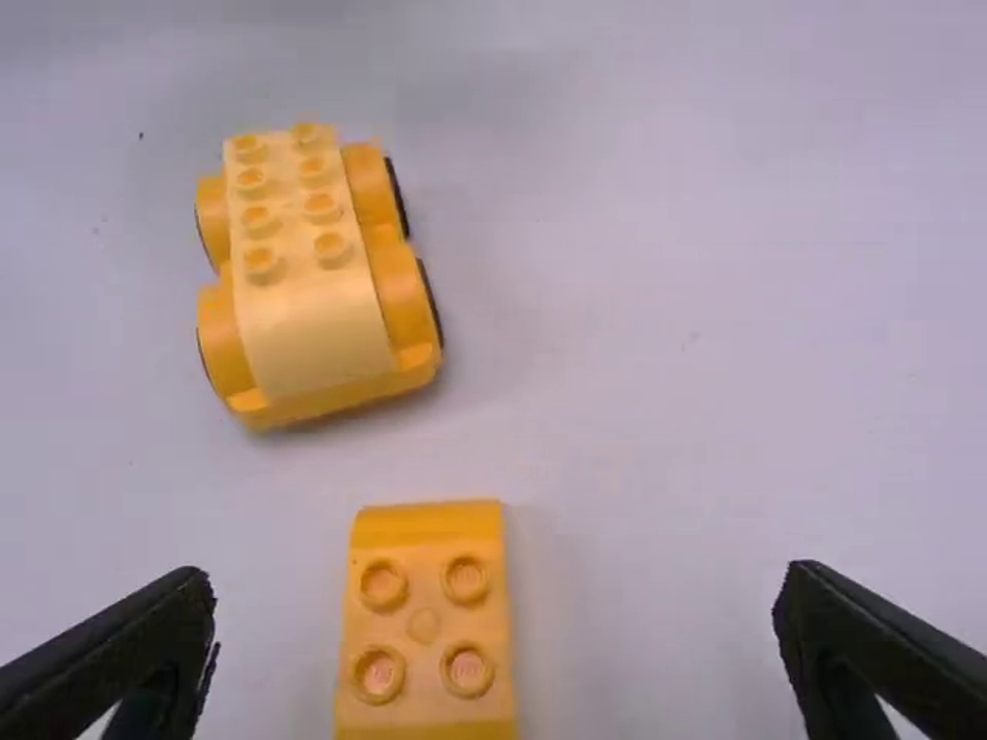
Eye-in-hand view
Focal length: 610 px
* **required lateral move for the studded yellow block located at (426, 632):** left
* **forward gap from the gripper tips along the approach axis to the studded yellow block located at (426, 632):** 1.0 cm
